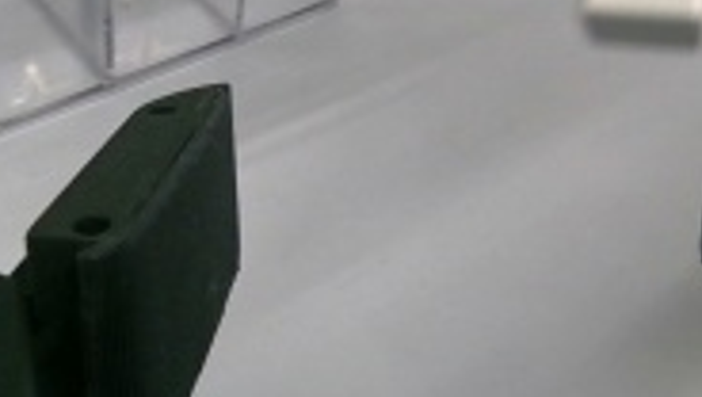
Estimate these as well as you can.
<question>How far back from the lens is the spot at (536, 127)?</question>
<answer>Looks like 9.9 in.</answer>
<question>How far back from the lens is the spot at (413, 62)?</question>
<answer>Looks like 10.3 in.</answer>
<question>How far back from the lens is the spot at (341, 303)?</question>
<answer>Looks like 7.9 in.</answer>
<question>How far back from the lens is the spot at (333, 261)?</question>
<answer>Looks like 8.2 in.</answer>
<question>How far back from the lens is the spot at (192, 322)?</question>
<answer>Looks like 3.4 in.</answer>
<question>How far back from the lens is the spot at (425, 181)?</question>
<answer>Looks like 9.1 in.</answer>
